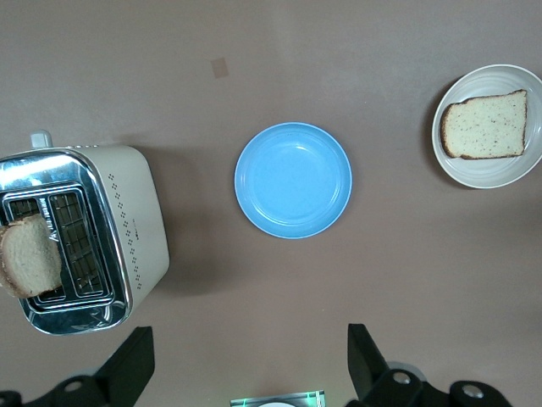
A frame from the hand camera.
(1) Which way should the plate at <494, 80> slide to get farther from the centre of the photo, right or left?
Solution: right
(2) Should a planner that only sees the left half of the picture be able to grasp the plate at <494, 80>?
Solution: no
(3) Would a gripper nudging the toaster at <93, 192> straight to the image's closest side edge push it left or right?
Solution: left
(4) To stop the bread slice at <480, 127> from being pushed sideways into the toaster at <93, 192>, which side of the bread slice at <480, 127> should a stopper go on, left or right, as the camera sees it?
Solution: left
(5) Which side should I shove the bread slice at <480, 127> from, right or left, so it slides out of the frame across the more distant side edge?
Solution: right
